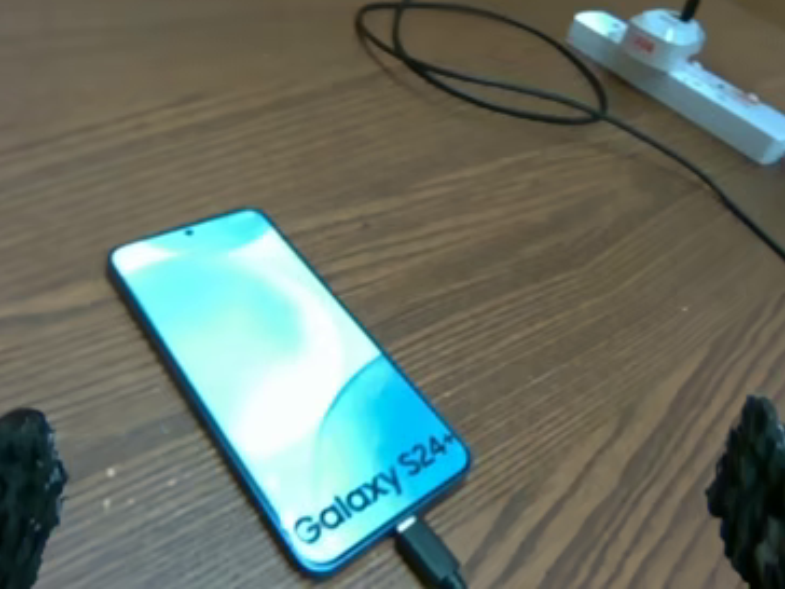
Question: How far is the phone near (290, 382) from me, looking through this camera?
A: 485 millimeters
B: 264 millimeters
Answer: B

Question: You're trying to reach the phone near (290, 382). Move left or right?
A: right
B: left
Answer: B

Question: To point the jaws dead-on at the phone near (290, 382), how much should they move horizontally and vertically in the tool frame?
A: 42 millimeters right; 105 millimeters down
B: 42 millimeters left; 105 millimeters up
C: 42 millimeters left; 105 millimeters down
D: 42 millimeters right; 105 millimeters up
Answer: C

